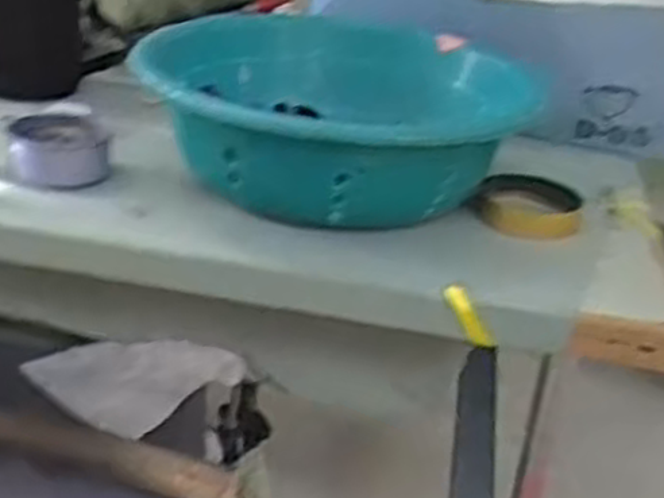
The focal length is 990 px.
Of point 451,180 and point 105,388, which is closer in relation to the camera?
point 451,180

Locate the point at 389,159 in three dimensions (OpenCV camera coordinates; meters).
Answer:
(0.033, -0.051, 0.579)

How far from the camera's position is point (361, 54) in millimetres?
763

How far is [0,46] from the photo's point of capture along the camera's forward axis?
779 millimetres

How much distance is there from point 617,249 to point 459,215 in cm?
10.2

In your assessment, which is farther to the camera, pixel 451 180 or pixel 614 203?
pixel 614 203

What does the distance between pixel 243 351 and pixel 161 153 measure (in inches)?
6.72

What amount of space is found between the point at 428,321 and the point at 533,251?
9.7 cm

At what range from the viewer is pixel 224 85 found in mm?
756

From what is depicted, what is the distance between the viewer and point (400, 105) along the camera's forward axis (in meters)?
0.774

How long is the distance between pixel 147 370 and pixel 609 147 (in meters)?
0.406

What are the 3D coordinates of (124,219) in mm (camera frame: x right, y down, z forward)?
(-128, -18, 606)

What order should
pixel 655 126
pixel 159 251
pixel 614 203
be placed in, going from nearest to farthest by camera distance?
pixel 159 251, pixel 614 203, pixel 655 126

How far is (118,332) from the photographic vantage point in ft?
2.524

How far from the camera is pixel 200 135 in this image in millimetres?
617

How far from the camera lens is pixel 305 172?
0.581m

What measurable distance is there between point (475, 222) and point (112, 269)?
0.238 metres

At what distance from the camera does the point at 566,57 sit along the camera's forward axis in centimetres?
80.1

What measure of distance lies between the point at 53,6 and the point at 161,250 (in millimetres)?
306

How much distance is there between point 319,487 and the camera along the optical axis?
1.490 meters

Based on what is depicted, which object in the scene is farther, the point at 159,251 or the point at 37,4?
the point at 37,4

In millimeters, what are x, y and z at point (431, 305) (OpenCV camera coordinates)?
(57, 33, 572)

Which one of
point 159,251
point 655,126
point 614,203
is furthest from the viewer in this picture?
point 655,126
